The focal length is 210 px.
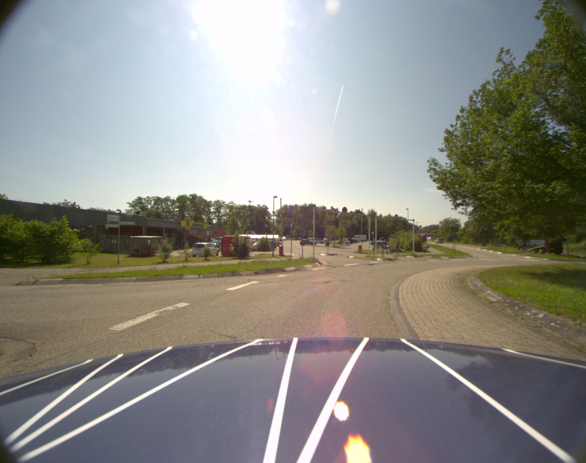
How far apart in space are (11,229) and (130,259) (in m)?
6.85

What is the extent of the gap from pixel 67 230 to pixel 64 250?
149cm

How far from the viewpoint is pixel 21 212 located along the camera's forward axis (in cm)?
2617

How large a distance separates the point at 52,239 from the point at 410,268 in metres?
22.9

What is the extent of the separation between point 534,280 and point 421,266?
6.12 meters

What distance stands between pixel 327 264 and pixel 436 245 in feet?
137

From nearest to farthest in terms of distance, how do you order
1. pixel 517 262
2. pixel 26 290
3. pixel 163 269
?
pixel 26 290 → pixel 163 269 → pixel 517 262

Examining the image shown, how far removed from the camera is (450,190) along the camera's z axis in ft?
34.9

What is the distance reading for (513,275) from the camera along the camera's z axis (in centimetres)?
848

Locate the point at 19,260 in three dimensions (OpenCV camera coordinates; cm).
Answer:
(-1753, 185, 1364)

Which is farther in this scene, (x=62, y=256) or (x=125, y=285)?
(x=62, y=256)

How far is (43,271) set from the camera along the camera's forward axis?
37.6 feet

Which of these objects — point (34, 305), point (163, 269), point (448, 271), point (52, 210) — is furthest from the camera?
point (52, 210)

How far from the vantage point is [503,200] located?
20.3 ft

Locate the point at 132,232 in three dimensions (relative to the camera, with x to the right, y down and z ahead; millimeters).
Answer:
(-24667, 93, 32618)

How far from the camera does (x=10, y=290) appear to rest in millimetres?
7151

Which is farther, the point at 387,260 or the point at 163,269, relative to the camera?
the point at 387,260

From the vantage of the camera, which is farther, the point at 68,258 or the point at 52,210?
the point at 52,210

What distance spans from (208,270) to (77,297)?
4.70 m

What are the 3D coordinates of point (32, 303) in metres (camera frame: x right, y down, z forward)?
(-6.98, 1.94, 5.69)

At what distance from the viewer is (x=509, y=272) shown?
356 inches

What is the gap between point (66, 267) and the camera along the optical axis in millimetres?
13190

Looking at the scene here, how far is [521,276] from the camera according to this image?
8.21m
